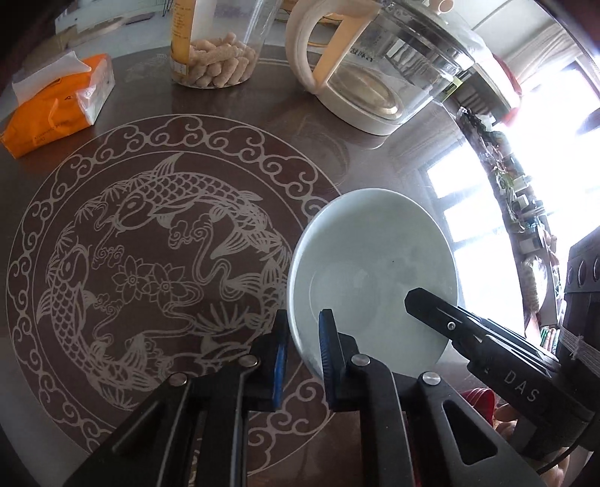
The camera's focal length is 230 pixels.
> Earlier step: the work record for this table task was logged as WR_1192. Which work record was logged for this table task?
The work record logged was WR_1192.
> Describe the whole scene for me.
A white bowl sits on a dark, glossy table decorated with a round pattern of fish and flowers, and black gripper jaws reach in from the bottom and right. Behind it are an orange soft pack, a clear container of tan pieces and a clear pot with a pale handle. Bright light comes in from a window on the right.
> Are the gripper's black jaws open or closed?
The jaws are open, with gaps visible between them.
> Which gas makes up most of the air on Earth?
Nitrogen
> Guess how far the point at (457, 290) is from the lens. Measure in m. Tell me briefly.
The point at (457, 290) sits about 0.122 m away.
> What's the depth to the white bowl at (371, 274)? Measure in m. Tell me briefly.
Close to 0.148 m.
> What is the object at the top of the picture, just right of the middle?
It is a clear kettle or pot with a pale handle and base.
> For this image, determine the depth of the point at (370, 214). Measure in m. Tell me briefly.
0.130 m, roughly.
